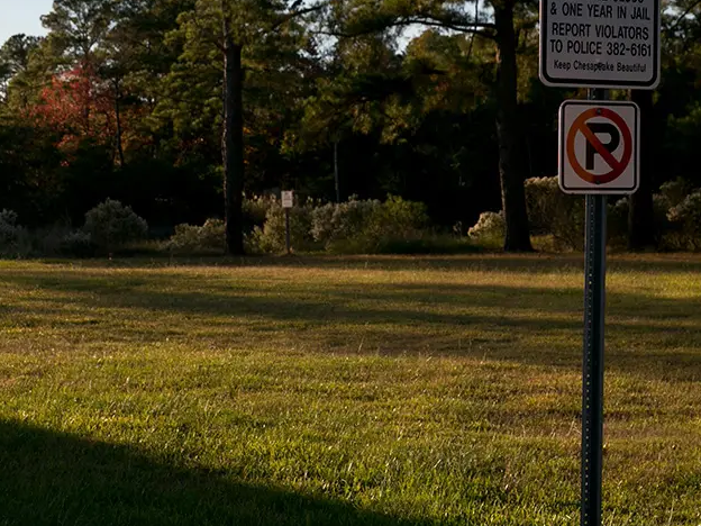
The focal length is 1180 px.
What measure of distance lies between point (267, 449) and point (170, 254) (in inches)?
1002

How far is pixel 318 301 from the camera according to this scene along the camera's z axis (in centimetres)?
1697

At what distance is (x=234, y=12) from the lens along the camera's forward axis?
100 feet

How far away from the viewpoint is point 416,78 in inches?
1184

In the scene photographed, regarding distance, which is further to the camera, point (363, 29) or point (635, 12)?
point (363, 29)

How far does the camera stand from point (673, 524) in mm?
5587

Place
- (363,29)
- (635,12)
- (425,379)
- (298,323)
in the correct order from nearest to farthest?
(635,12) < (425,379) < (298,323) < (363,29)

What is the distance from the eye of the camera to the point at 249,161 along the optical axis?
5231cm

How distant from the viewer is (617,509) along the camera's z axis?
5853 millimetres

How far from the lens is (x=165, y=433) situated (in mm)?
7377

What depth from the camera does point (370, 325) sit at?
14019 mm

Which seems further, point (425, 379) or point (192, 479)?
point (425, 379)

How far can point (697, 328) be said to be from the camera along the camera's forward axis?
13503 millimetres

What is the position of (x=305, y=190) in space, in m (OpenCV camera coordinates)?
(-1.99, -3.17, 51.76)

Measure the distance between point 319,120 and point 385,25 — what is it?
3980 mm

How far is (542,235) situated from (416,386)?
24294 millimetres

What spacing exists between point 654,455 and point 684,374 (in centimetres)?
348

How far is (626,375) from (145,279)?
12.8 meters

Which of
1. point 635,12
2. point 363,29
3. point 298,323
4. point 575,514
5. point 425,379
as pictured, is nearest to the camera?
point 635,12

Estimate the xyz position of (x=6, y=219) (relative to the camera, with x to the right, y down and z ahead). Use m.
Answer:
(-10.16, -1.28, 35.14)

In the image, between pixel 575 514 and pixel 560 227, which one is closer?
pixel 575 514

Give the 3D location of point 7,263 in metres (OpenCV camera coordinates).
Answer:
(-7.75, 0.01, 26.90)

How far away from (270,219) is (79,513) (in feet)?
98.0
